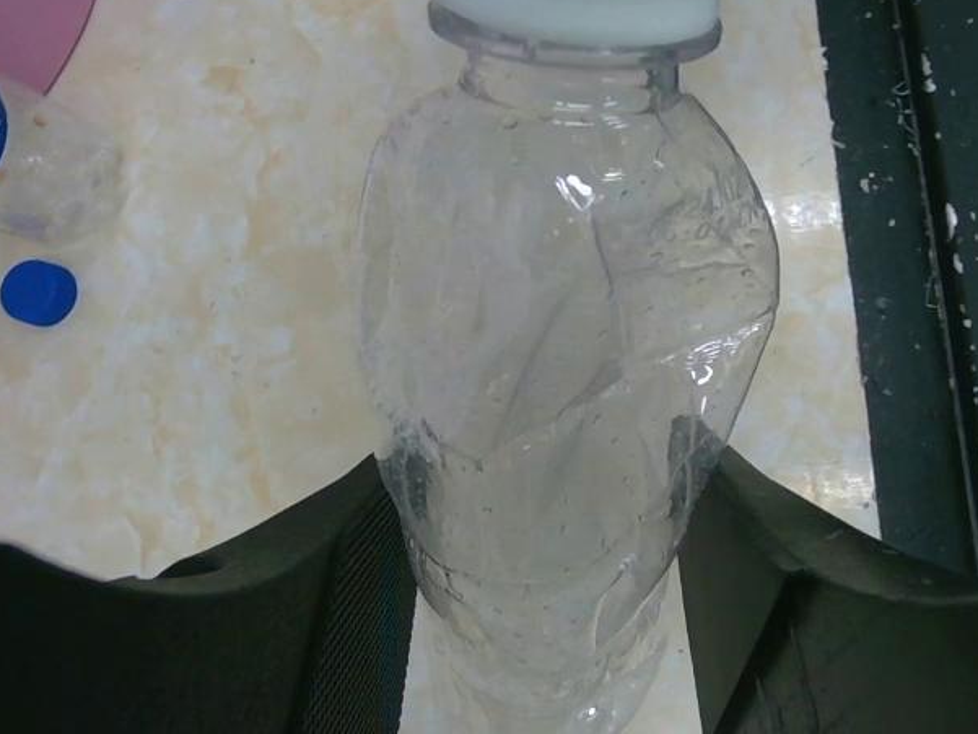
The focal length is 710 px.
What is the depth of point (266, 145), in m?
0.33
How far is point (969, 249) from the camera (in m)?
0.28
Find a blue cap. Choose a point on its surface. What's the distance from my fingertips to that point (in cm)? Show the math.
Where the fingertips would meet: pixel (555, 435), depth ~ 14.9 cm
Blue cap: pixel (38, 293), depth ~ 32.0 cm
Forward = object depth - fingertip depth = 32.0 - 14.9 = 17.1 cm
Right of the fingertips ~ -23.8 cm
Down from the fingertips ~ -4.2 cm
Distance = sqrt(forward**2 + right**2 + down**2) = sqrt(17.1**2 + (-23.8)**2 + (-4.2)**2) = 29.6 cm
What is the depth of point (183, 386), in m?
0.31
